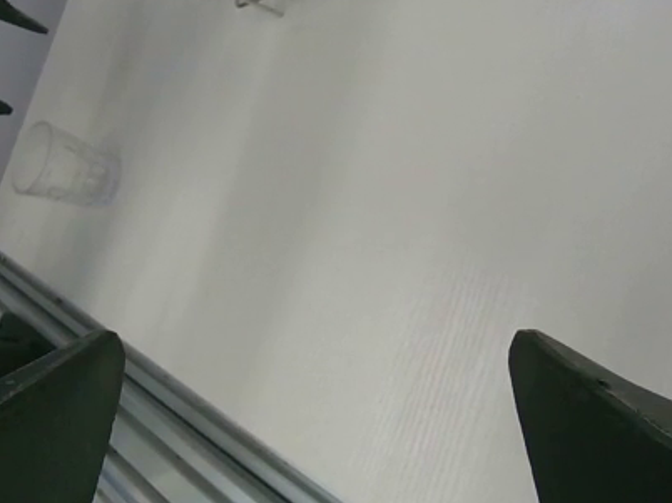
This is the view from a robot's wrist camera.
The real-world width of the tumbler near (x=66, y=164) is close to 0.056 m.
